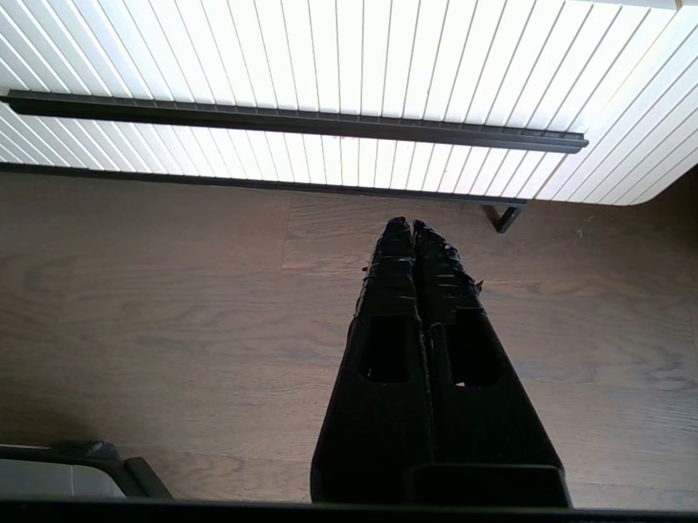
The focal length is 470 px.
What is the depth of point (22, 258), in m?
0.710
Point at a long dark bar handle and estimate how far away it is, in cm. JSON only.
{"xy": [294, 122], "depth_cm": 46.6}
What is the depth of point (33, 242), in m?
0.719
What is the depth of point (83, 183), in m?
0.754
